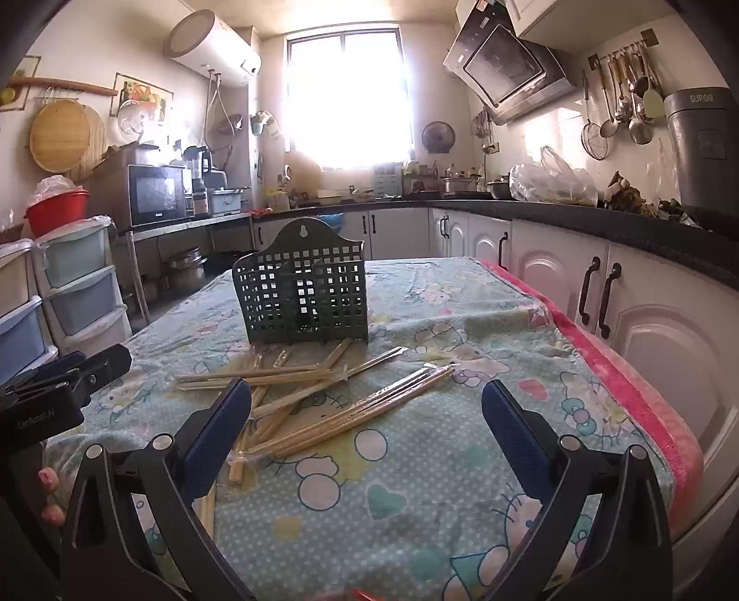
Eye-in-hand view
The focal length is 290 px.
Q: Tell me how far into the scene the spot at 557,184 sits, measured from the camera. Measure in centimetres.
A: 53.7 centimetres
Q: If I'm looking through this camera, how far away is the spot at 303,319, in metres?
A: 0.371 metres
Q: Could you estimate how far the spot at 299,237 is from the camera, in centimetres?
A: 40.1 centimetres
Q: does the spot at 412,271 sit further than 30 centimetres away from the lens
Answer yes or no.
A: yes
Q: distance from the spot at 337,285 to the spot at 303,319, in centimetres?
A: 6.8 centimetres
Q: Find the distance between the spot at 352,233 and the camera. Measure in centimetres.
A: 190.2 centimetres
